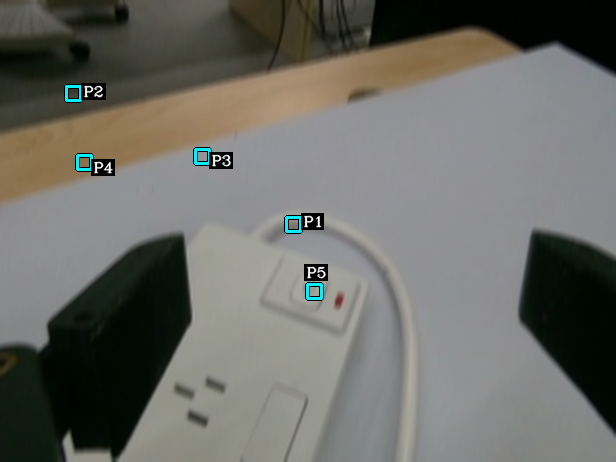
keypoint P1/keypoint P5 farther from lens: keypoint P1
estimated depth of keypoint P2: 134.8cm
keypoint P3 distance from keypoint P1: 8.3cm
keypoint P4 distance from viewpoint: 28.6cm
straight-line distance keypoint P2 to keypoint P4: 128.5cm
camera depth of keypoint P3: 27.1cm
